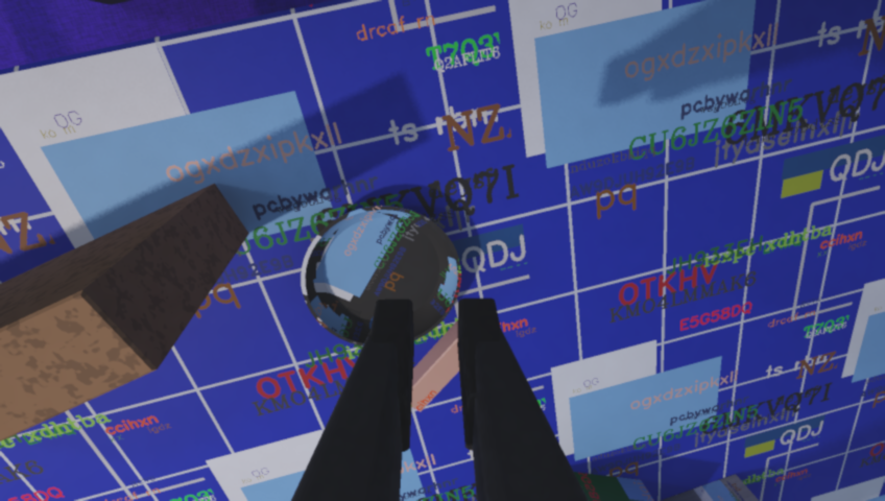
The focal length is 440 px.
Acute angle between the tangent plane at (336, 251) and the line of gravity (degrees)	90 deg
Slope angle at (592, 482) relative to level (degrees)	90 deg
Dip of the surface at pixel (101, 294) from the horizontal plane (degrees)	90 deg
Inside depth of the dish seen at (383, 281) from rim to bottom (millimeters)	11 mm
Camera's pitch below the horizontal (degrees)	65 deg
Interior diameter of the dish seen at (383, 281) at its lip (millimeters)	76 mm
